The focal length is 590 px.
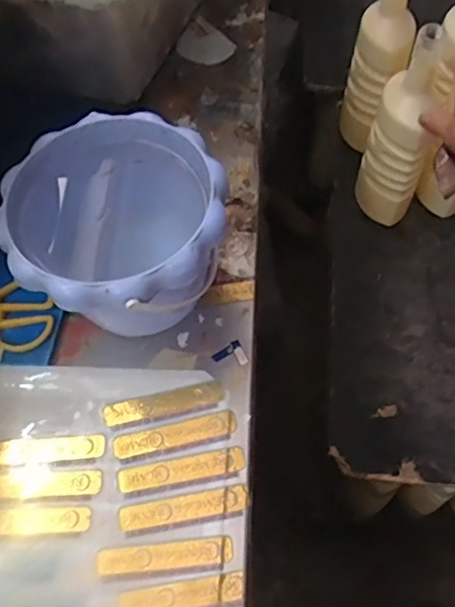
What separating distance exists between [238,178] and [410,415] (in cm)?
35.5

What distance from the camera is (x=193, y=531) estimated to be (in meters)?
0.403

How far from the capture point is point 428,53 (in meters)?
0.638

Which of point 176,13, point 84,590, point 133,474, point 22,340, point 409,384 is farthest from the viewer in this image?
point 409,384

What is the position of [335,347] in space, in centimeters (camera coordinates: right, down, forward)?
(13.7, 5.7, 73.5)

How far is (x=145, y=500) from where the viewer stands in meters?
0.416

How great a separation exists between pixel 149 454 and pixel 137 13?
374 millimetres

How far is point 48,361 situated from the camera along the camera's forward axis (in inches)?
18.85

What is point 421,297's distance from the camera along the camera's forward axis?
779 millimetres

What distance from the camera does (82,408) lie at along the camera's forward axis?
0.458 metres

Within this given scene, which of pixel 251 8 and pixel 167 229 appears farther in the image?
pixel 251 8

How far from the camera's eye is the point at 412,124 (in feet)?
2.292

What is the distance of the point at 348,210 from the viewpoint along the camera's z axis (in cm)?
84.3

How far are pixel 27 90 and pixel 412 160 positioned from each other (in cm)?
44.2

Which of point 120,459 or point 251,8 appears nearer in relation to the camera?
point 120,459

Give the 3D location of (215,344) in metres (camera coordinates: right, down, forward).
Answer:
(-0.010, 0.034, 0.476)

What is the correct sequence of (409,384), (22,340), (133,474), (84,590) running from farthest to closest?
1. (409,384)
2. (22,340)
3. (133,474)
4. (84,590)

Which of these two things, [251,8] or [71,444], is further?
[251,8]

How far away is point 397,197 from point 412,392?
0.851ft

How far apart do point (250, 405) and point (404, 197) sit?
456mm

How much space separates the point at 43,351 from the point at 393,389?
429 millimetres

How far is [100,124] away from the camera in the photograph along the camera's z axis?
1.478 ft

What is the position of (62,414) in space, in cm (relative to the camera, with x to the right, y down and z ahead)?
(-12.9, 8.7, 45.5)
